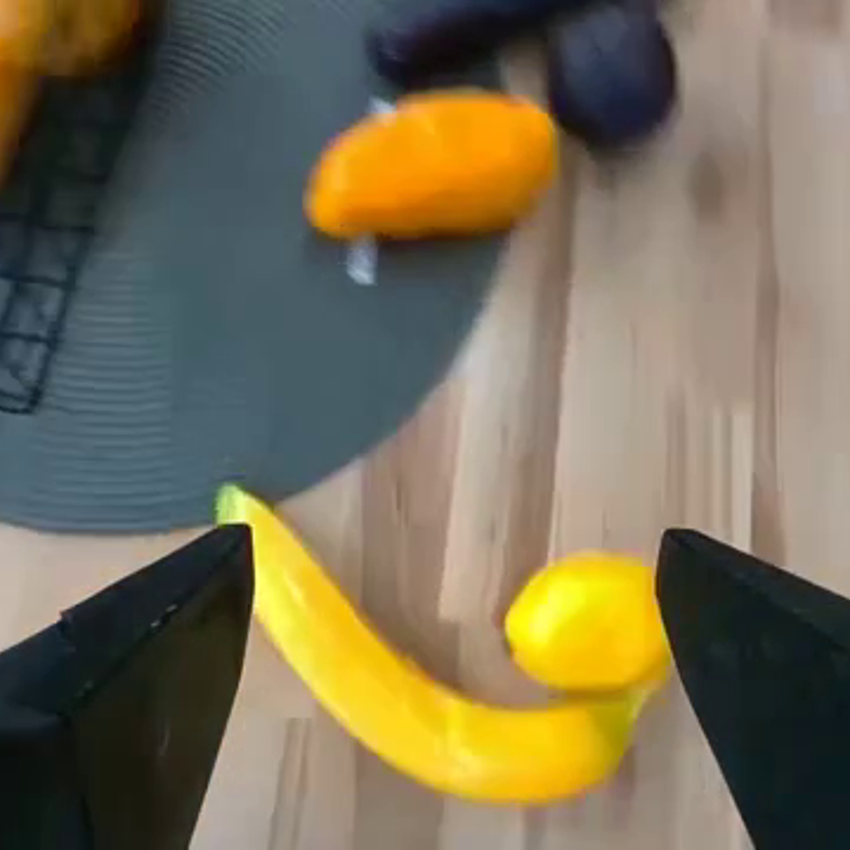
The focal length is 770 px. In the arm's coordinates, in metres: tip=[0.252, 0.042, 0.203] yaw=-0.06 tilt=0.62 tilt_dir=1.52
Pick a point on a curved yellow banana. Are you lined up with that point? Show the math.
Curved yellow banana: at (397, 695)
Where the gripper would land if it went straight down: (431, 619)
Offset right in the picture ≈ -0.013 m
Offset up in the picture ≈ -0.029 m
Picture right, in the arm's axes = (cos(yaw), sin(yaw)) = (cos(-0.06), sin(-0.06)) = (0.998, -0.060)
Picture up, in the arm's axes = (-sin(yaw), cos(yaw)) = (0.060, 0.998)
Move = offset right * picture right + offset up * picture up = -0.013 * (0.998, -0.060) + (-0.029) * (0.060, 0.998) = (-0.015, -0.028) m
Target = tip + move = (0.252, 0.042) + (-0.015, -0.028) = (0.237, 0.014) m
Length of the move = sqrt((-0.015)^2 + (-0.028)^2) = 0.032 m
Lined up (within 0.02 m)? 0.032 >= 0.02, so no
